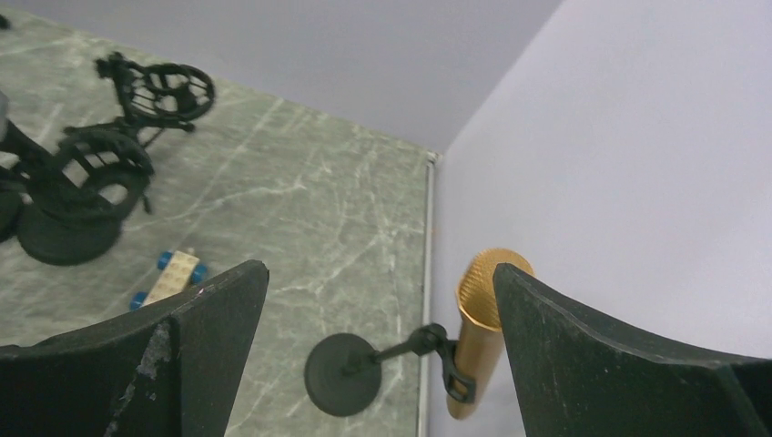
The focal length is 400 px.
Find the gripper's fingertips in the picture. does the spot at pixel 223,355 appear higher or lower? lower
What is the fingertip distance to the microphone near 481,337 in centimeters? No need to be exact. 15
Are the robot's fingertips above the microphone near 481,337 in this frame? yes
